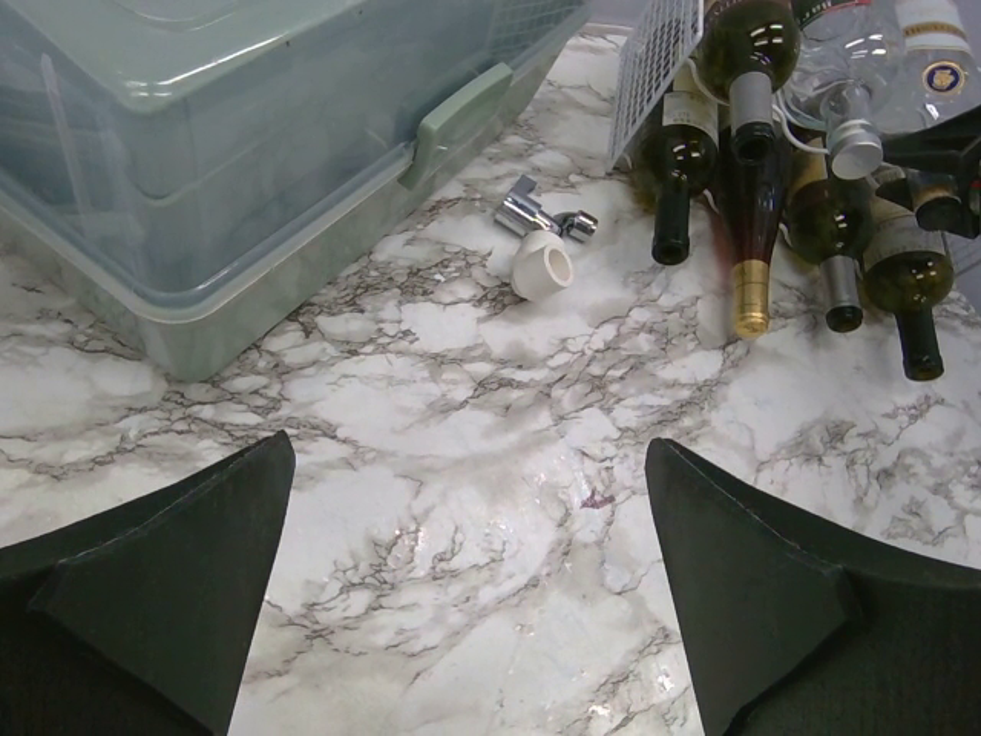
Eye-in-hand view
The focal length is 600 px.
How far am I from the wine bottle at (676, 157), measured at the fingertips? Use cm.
44 centimeters

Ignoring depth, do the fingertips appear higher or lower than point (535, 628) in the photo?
higher

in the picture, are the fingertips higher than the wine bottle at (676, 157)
no

